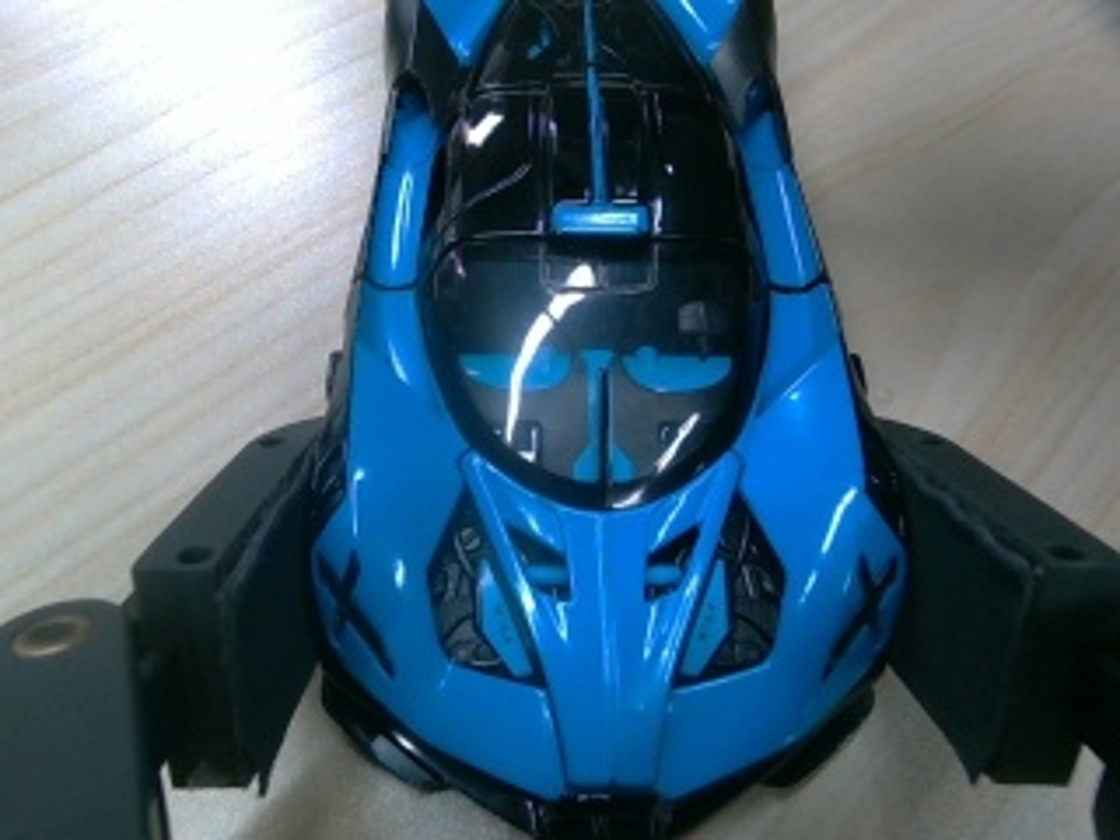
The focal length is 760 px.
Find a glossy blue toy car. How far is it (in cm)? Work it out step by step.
Location: (607, 551)
Edge pixels: (330, 418), (869, 418)
Span in pixels = 869 − 330 = 539 px
True span ≈ 5.7 cm
Distance = focal length × true span ÷ span in pixels = 760 × 5.7 ÷ 539 = 8.0 cm
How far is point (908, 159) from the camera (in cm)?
14.6
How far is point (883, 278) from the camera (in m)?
0.131
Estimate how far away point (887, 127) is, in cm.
15.1
